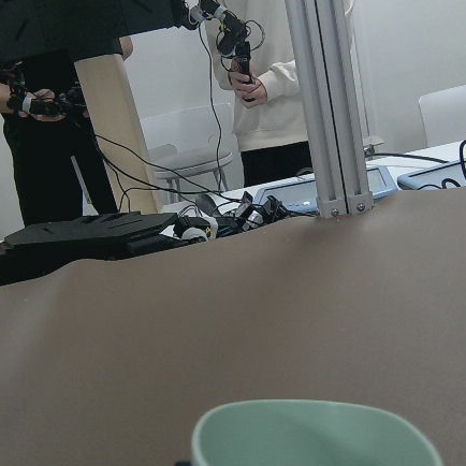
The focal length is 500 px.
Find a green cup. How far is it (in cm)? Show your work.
Position in the image: (257, 433)
Endpoints: (193, 433), (421, 433)
Size in the image = 421 - 193 = 228 px
Real size ≈ 8.8 cm
Distance from the camera = focal length · real size / size in the image = 500 · 8.8 / 228 = 19.3 cm
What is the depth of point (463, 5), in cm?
239.3
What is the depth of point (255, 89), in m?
1.402
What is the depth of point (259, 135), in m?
1.540
